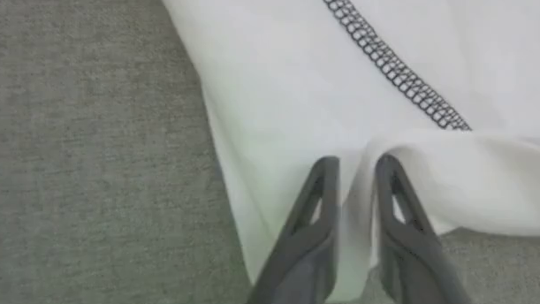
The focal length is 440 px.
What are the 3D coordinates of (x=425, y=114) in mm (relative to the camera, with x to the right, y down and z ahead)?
(52, -13, 141)

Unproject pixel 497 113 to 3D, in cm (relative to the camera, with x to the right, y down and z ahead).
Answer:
(8.1, -1.4, 14.5)

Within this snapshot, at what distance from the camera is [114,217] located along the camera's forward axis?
0.401 feet

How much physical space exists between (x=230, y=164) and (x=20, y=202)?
53 mm

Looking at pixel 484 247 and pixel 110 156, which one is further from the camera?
pixel 484 247

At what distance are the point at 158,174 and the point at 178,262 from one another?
24 mm

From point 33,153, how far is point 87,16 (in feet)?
0.13

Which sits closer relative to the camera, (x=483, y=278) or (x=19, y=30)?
(x=19, y=30)

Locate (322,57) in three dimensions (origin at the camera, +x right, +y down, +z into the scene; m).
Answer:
(0.017, -0.030, 0.137)

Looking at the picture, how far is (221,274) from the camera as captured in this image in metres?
0.12

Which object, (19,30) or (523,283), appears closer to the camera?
(19,30)

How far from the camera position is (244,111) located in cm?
12.8

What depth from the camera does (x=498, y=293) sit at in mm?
145

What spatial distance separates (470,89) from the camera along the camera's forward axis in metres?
0.14

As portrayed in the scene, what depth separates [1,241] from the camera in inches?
4.70

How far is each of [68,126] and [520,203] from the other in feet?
0.47

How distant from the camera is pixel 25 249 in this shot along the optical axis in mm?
120

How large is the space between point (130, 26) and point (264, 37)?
37 mm

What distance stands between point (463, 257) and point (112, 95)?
4.83 inches

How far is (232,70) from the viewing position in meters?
0.13

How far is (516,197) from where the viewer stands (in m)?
0.14
